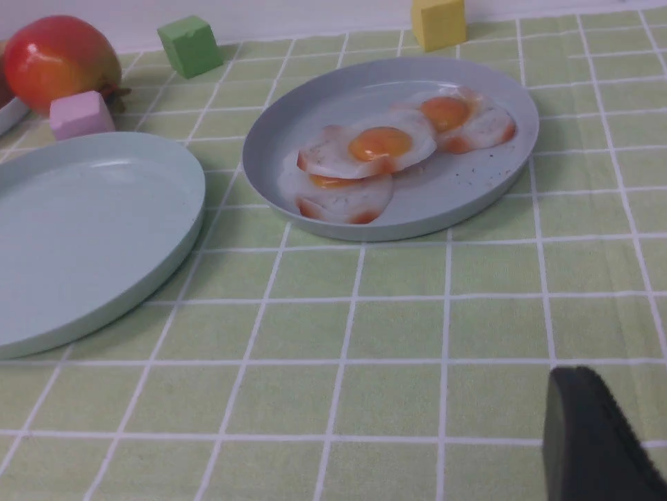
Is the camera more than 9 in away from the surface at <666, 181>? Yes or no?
Yes.
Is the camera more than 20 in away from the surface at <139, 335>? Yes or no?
No.
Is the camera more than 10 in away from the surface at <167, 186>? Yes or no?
Yes.
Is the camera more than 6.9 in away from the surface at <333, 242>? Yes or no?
Yes.
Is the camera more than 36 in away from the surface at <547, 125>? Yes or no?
No.
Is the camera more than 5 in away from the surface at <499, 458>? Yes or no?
Yes.
